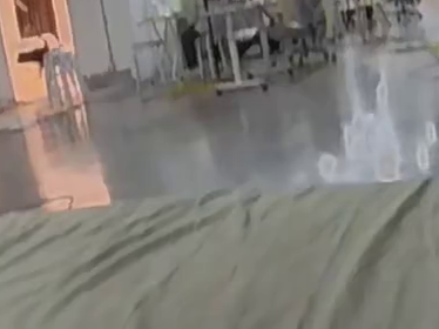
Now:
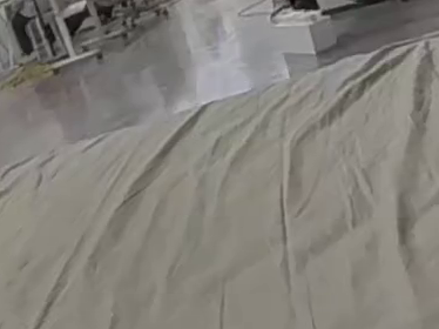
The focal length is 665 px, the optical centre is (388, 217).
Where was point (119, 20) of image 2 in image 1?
[286, 55]
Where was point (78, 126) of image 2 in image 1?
[229, 152]
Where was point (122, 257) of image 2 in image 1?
out of view
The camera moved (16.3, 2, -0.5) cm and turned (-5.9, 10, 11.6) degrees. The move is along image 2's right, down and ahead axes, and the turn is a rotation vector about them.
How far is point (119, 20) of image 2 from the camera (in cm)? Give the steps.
Same point in image 1: (286, 55)
Lens distortion: too large to triangulate
Depth by eye ~ 582.1 cm
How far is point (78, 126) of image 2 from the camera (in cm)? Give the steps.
Same point in image 1: (229, 152)
Lens distortion: too large to triangulate
Depth by eye ~ 344.6 cm
